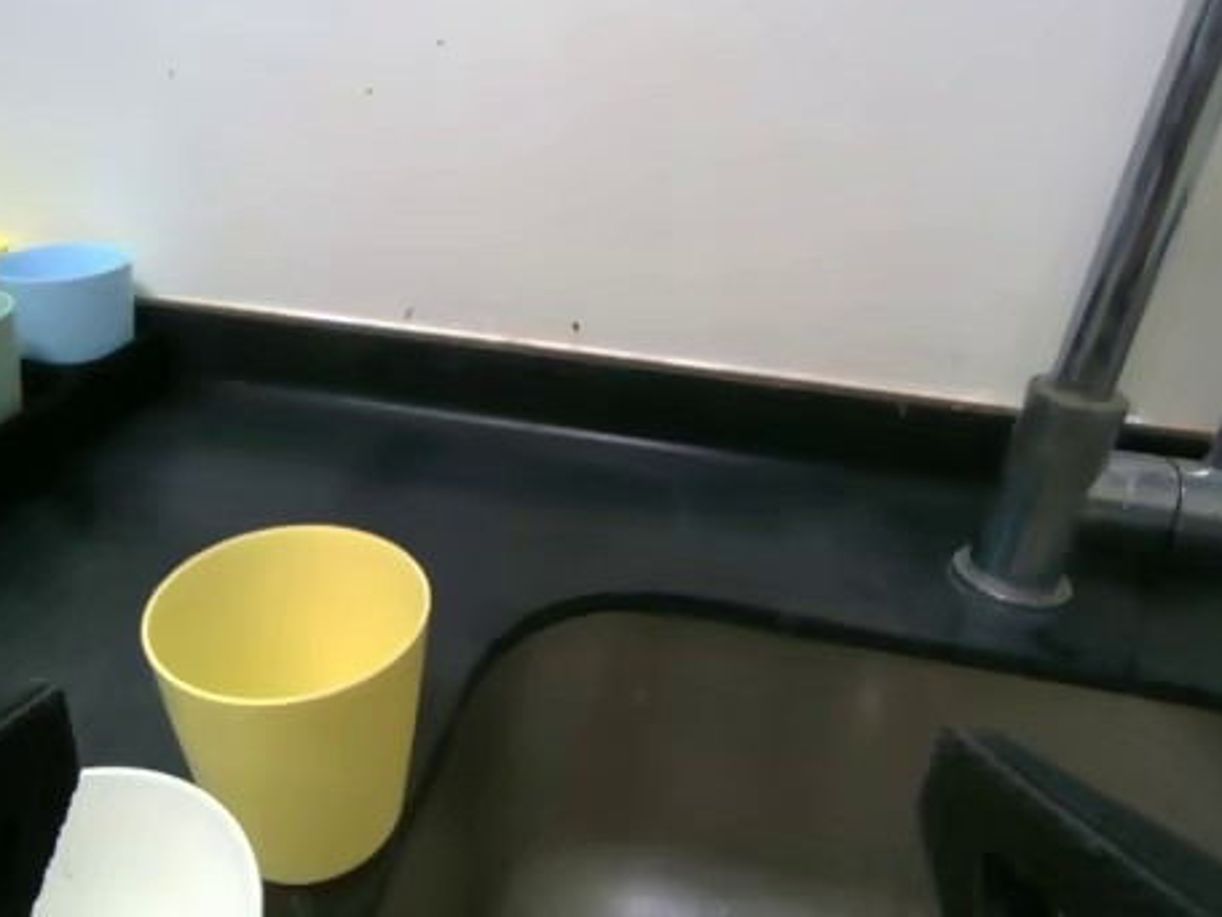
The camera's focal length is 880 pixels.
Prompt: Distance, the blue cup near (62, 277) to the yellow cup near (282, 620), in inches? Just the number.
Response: 11.6

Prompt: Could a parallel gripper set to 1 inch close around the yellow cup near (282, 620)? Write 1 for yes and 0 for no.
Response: 0

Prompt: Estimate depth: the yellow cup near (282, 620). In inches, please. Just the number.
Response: 11.1

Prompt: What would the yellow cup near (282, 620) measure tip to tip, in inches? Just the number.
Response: 4.0

